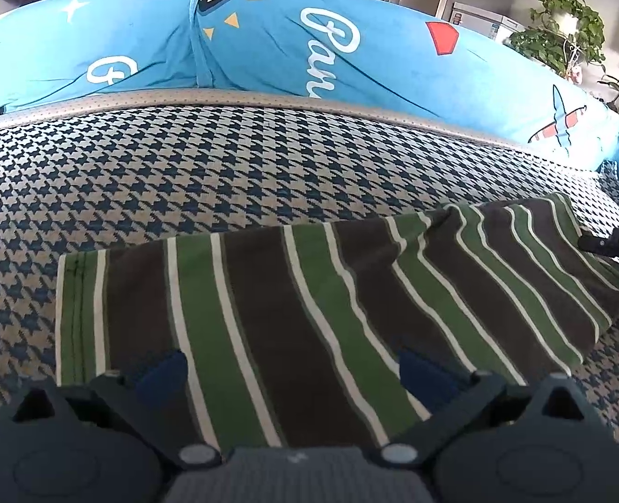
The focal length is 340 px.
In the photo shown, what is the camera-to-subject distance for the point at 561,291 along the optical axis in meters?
0.254

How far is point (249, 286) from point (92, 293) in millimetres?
100

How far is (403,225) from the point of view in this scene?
256 millimetres

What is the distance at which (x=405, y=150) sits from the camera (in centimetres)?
38.8

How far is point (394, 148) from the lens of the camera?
1.262ft

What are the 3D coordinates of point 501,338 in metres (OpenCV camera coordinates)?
(0.137, 0.059, 0.210)

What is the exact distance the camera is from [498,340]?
0.208 metres

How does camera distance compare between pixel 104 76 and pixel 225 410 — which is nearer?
pixel 225 410

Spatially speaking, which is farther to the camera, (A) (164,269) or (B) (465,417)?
(A) (164,269)

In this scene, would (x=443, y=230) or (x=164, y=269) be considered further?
(x=443, y=230)

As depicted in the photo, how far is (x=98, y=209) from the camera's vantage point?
0.241 meters

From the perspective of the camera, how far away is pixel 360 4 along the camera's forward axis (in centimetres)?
38.9

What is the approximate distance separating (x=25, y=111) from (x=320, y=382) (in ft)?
1.711

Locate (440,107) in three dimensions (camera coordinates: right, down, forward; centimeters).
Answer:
(20.5, -22.7, 47.5)

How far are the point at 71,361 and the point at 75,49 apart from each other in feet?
1.430

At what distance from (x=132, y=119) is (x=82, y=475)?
15.76 inches

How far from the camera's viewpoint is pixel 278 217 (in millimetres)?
270

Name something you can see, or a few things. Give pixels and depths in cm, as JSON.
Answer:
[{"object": "houndstooth sofa cushion", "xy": [61, 194], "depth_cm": 24.6}]
